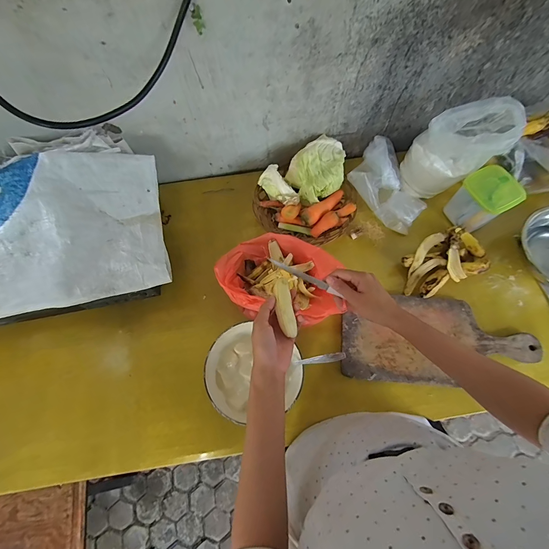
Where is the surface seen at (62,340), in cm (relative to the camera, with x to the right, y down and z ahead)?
(-43.5, 13.5, 61.0)

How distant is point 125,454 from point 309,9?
777mm

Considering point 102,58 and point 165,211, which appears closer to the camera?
point 102,58

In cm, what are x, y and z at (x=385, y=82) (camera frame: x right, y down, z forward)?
(21.3, -36.6, 56.8)

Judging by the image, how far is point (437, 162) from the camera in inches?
23.71

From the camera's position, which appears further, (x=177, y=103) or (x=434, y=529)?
(x=177, y=103)

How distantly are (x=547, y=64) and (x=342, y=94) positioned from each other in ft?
1.346

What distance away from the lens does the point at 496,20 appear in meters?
0.488

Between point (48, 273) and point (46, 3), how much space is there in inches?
14.84

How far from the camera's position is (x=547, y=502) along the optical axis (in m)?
0.204

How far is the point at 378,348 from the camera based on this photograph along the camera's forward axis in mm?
571

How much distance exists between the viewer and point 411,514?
235mm

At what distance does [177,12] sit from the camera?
402 millimetres

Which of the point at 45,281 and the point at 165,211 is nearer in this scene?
the point at 45,281

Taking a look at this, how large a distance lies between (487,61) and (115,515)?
1.761 m

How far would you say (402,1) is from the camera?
0.440 meters

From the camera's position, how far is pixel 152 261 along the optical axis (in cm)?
52.6

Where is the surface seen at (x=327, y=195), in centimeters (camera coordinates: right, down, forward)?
(11.5, -17.2, 64.4)

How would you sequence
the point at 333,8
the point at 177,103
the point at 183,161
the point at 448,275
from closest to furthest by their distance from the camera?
1. the point at 333,8
2. the point at 177,103
3. the point at 448,275
4. the point at 183,161

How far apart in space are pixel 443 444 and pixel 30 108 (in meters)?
0.797

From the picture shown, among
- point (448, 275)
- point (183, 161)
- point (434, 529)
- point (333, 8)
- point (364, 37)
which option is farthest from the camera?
point (183, 161)

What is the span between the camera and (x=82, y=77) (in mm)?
469

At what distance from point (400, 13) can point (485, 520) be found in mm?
625
